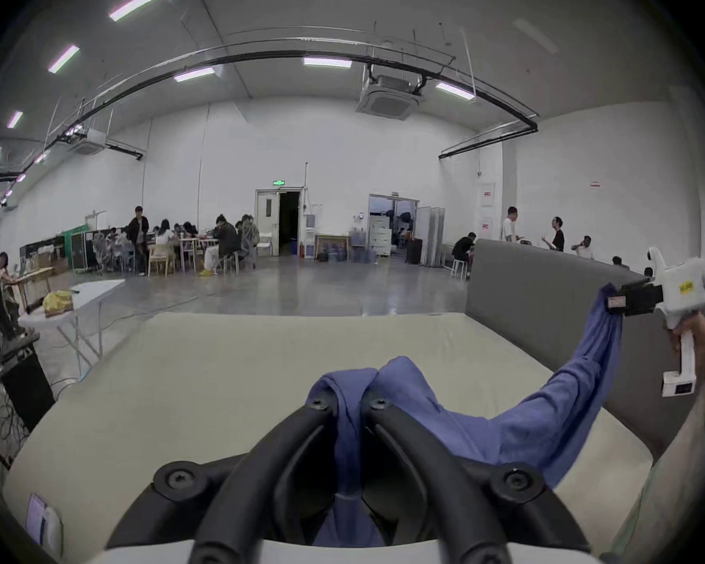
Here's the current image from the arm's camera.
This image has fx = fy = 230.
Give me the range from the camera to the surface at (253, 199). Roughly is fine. about 617 centimeters
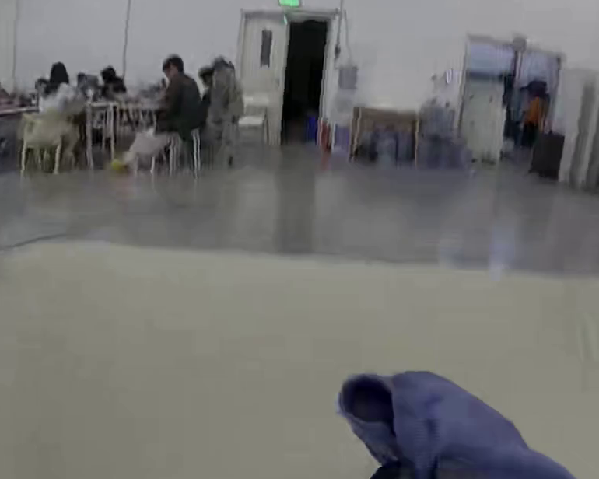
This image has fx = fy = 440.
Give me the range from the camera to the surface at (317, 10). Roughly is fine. about 623 centimeters
